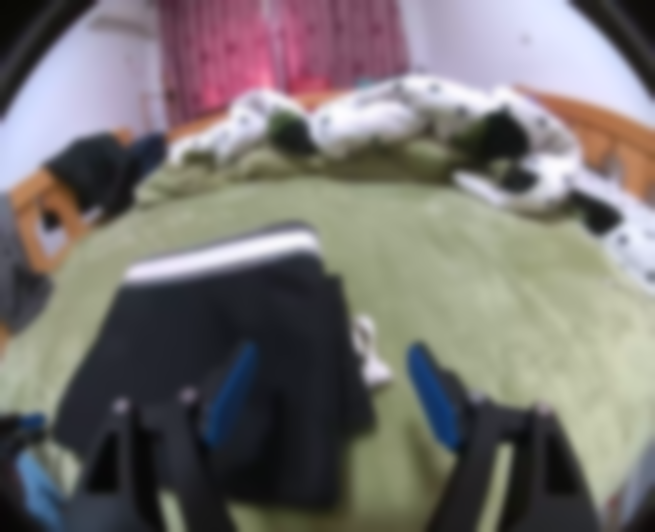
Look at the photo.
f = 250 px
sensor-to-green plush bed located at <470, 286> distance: 0.277 meters
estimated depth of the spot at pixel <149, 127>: 1.536 meters
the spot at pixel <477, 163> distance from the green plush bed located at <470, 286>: 0.428 meters
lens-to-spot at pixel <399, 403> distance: 0.181 meters
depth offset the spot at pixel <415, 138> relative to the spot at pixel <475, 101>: 0.127 meters
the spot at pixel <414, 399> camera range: 0.181 meters
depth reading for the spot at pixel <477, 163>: 0.512 meters
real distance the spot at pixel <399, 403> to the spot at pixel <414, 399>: 0.013 meters
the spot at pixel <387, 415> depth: 0.175 meters
